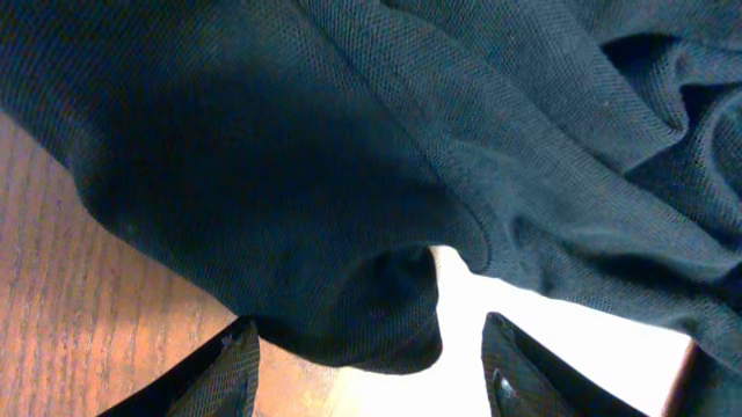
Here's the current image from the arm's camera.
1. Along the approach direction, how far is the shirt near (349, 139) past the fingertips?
About 1.9 cm.
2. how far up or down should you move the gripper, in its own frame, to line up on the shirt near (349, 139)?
4.8 cm up.
